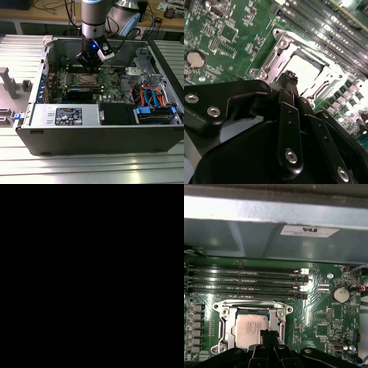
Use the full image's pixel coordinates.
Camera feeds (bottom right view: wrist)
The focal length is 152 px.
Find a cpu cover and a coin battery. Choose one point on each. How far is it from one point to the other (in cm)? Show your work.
Cpu cover: pixel (226, 327), depth: about 18.8 cm
Coin battery: pixel (340, 295), depth: about 19.4 cm
Difference across the image: about 15.0 cm
Depth difference = 19.4 - 18.8 = 0.6 cm
Total distance = sqrt(difference across the image^2 + depth difference^2) = sqrt(15.0^2 + 0.6^2) = 15.0 cm
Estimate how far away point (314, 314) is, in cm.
19.9
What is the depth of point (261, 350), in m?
0.106
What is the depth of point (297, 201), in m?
0.048
